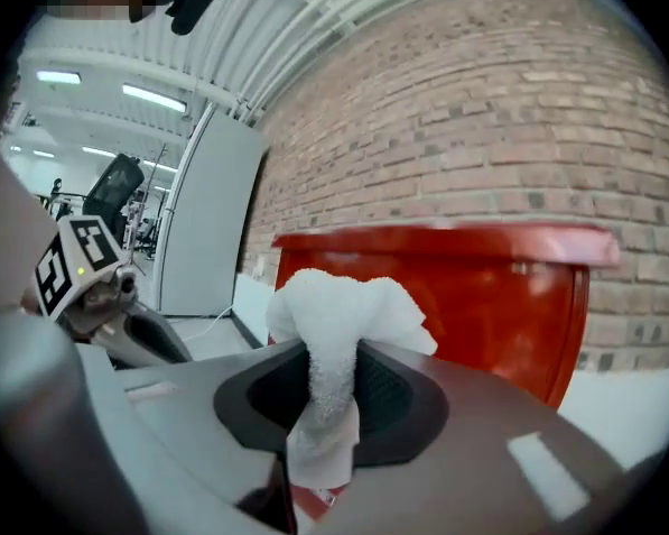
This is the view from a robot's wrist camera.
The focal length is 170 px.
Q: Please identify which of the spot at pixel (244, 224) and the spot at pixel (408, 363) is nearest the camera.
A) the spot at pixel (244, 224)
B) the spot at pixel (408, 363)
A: B
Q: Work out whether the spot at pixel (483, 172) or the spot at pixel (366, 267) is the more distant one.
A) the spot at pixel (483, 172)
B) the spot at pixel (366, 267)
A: A
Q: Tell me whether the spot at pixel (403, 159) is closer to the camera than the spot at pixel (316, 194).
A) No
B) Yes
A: B
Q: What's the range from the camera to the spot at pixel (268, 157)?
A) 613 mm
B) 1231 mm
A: B
